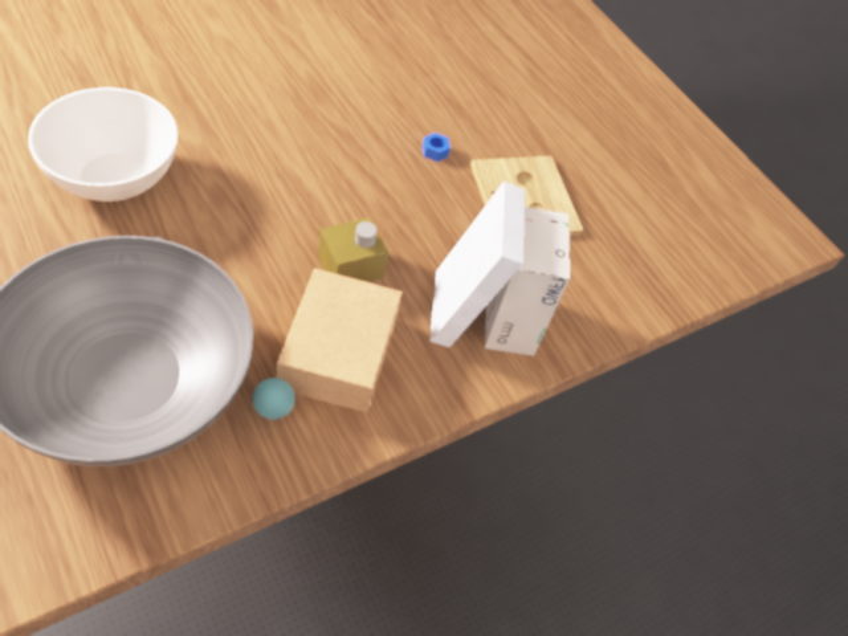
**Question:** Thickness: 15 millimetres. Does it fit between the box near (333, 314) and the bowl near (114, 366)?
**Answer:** Yes

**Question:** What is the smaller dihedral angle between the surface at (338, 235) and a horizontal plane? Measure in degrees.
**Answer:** 0°

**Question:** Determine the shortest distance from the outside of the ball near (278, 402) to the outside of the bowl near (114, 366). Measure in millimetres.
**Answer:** 21 millimetres

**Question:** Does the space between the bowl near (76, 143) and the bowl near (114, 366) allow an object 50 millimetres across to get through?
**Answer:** Yes

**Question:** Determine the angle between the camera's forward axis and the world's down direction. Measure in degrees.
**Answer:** 36°

